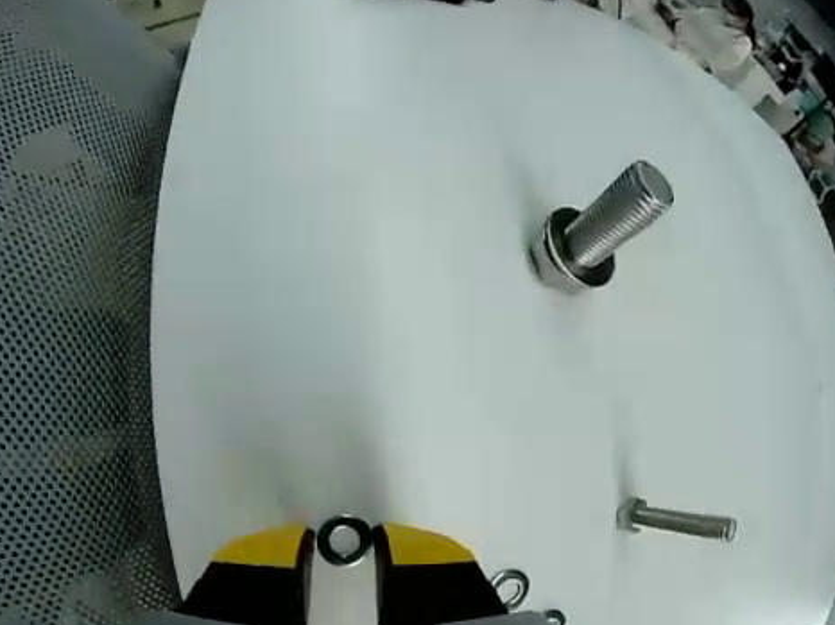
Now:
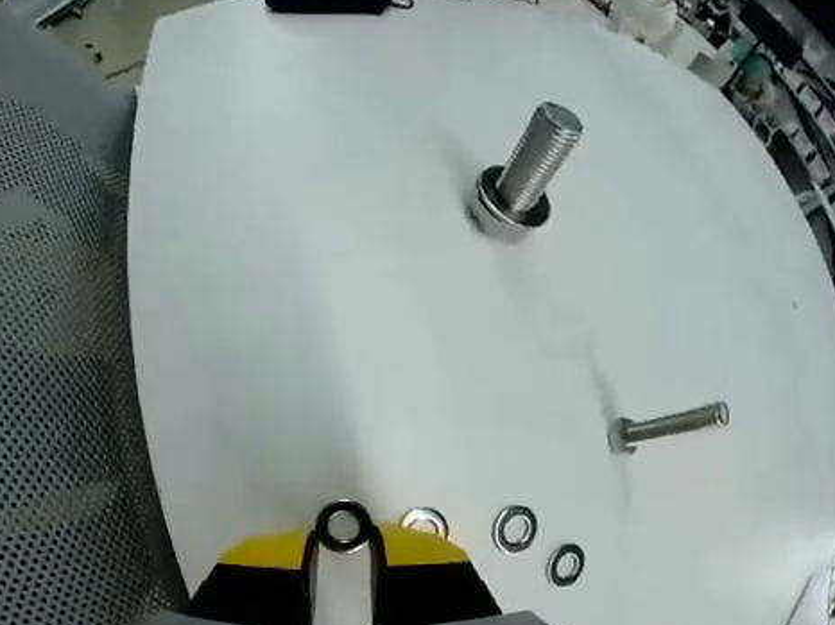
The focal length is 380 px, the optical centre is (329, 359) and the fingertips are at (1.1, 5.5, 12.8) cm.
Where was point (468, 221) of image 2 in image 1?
[527, 261]
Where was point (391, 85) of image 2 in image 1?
[466, 91]
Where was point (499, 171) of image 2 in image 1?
[571, 217]
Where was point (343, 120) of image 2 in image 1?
[409, 123]
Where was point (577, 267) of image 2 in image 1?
[626, 332]
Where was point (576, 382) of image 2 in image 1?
[599, 454]
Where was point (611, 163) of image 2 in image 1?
[680, 221]
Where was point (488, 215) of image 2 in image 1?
[548, 262]
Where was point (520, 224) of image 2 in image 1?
[579, 280]
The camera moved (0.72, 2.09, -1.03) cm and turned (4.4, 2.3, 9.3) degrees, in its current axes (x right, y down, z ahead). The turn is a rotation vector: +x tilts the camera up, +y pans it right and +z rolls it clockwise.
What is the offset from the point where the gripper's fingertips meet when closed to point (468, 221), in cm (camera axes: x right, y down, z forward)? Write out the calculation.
Match in image 1: (527, 261)
Lens distortion: large, but it mostly cancels out here
Without the rotation = (527, 261) rotated by (-4.4, -2.3, -9.3) degrees = (489, 265)
Parallax in y = 265 − 221 = 44 px
Pixels from centre = 265 − 359 = -94 px
Depth = (focal length × move down − pixels from centre × move ahead) / parallax = (380 × 2.09 − (-94) × (-1.03)) / 44 = (794.2 − 96.82) / 44 = 697.38 / 44 = 15.8 cm
Right of the camera ≈ 6.4 cm
Down from the camera ≈ -6.4 cm
Offset = (right, down, depth) − fingertips = (6.4, -6.4, 15.8) − (1.1, 5.5, 12.8) = (5.3, -11.9, 3.0) cm
Between the fingers? no
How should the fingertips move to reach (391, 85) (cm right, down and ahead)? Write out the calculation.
Match in image 1: (466, 91)
Lens distortion: too large to triangulate
Depth by eye ≈ 18.9 cm
Right of the camera ≈ 3.9 cm
Down from the camera ≈ -17.2 cm
Offset = (right, down, depth) − fingertips = (3.9, -17.2, 18.9) − (1.1, 5.5, 12.8) = (2.8, -22.7, 6.1) cm
Between the fingers? no
